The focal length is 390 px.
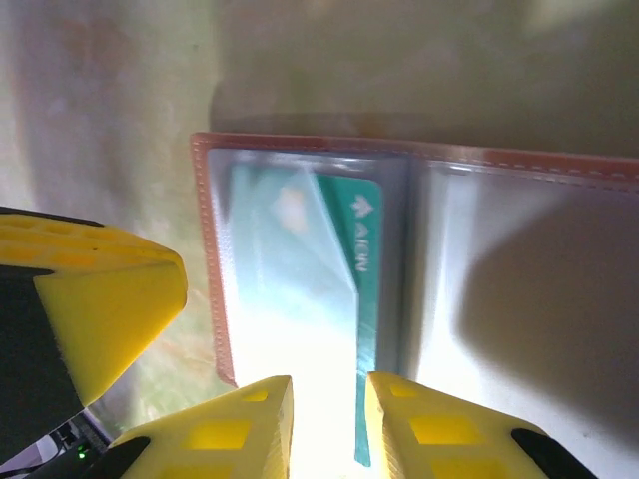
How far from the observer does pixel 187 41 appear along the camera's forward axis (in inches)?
5.17

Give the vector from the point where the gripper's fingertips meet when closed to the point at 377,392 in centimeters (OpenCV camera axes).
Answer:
(1.0, -0.5, -1.4)

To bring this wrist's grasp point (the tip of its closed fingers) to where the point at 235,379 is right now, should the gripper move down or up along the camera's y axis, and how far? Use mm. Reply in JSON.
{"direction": "down", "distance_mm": 26}

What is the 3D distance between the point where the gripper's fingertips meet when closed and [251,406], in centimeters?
2.5

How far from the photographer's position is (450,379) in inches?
4.11

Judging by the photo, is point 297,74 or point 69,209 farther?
point 69,209

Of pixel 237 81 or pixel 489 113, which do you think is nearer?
pixel 489 113

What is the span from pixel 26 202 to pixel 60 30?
0.165 metres

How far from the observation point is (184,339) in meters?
0.197

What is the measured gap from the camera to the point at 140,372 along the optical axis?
0.249 meters

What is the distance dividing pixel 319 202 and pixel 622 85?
67mm

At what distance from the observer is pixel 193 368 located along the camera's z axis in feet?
0.656

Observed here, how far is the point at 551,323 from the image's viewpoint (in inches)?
3.32

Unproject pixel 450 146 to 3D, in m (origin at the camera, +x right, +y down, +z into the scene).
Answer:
(0.029, -0.021, 0.087)

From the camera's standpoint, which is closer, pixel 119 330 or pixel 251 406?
pixel 251 406

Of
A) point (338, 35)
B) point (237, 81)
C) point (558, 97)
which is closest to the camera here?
point (558, 97)

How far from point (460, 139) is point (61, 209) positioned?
0.260 metres

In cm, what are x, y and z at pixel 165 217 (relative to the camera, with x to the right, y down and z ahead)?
(-7.0, -1.0, 17.3)

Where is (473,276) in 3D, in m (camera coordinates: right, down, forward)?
(0.036, 0.009, 0.092)

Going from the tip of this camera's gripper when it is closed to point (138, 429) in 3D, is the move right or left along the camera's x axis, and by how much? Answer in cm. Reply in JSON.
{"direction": "left", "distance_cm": 3.4}

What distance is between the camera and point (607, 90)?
6.8 centimetres

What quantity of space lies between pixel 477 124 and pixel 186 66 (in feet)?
0.338

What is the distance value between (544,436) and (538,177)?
48 millimetres

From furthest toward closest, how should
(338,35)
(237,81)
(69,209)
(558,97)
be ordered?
(69,209) → (237,81) → (338,35) → (558,97)

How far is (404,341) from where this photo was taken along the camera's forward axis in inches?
4.36

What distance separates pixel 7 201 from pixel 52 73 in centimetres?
18.2

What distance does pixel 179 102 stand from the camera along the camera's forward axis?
0.143 metres
